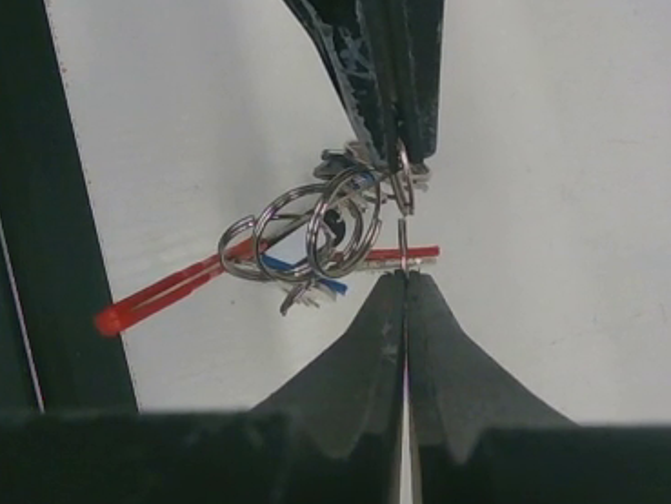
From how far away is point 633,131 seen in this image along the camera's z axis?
376mm

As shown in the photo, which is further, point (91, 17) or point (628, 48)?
point (628, 48)

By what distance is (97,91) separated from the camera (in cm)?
31.6

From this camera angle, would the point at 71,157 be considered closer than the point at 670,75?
Yes

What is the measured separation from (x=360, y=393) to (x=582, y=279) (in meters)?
0.30

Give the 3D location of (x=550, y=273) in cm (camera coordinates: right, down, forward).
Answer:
(11.1, 1.1, 35.7)

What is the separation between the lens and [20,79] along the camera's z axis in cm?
31.0

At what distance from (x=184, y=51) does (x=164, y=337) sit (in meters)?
0.13

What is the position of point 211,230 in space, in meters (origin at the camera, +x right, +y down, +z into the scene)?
(-0.054, -0.010, 0.322)

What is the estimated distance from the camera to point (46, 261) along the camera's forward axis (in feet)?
1.01

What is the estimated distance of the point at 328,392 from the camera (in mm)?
87

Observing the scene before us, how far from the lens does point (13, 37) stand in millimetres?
311

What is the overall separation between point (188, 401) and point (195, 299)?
1.70 inches

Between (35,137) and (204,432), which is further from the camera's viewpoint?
(35,137)

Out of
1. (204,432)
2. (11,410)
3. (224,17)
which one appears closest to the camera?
(204,432)

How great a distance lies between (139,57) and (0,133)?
0.07m

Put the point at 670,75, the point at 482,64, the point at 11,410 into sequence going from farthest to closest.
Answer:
the point at 670,75, the point at 482,64, the point at 11,410

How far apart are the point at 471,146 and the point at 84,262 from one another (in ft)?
0.62

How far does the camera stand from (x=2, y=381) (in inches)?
11.80

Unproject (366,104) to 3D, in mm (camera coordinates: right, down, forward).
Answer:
(6, -26, 123)

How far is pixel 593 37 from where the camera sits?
375 millimetres

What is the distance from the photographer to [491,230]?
13.85 inches

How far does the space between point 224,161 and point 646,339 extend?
0.24m
